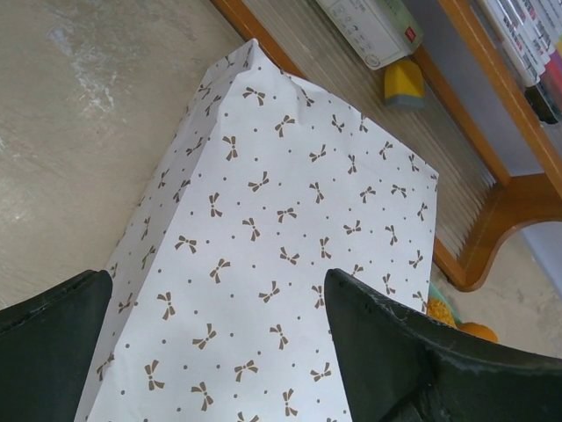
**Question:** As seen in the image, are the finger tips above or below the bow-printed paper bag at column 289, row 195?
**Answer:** below

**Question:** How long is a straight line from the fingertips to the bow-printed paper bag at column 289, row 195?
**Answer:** 16.7 centimeters

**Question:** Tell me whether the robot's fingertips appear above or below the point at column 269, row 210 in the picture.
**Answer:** below

